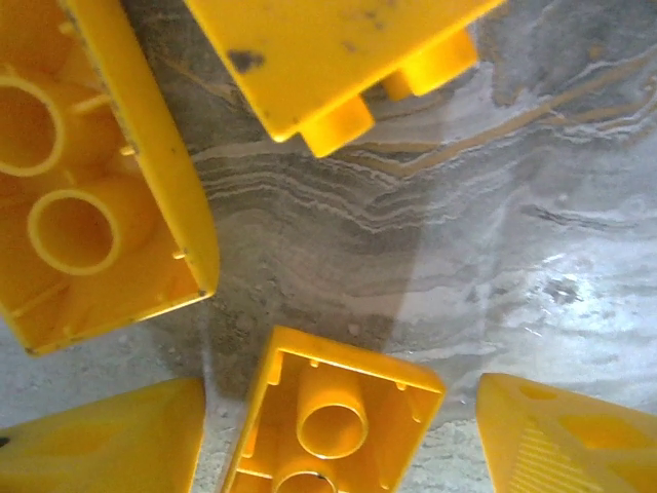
Measured from the camera, the longer yellow brick at 93,175 is 6cm away.
Measured from the camera, the small yellow brick at 334,412 is 8cm away.
Measured from the camera, the spot at pixel 202,399 is 9cm away.
